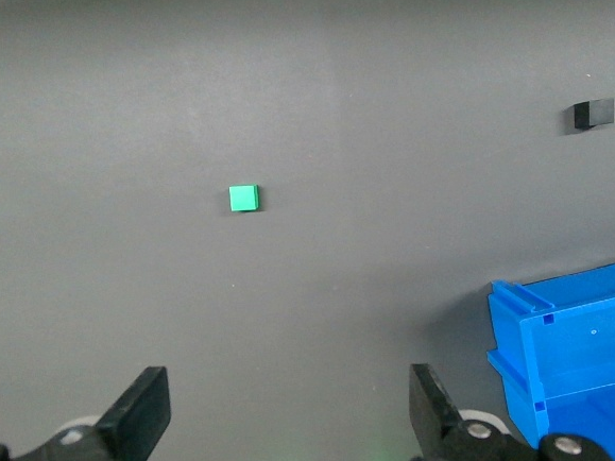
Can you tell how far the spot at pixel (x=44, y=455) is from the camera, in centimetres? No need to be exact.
10cm

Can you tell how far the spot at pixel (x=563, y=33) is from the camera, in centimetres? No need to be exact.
58cm

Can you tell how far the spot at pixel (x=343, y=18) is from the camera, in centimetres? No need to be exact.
59cm

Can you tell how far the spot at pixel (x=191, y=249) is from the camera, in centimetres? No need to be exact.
64cm

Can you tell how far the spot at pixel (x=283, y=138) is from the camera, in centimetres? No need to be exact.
61cm

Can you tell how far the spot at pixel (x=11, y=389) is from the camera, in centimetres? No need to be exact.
69cm

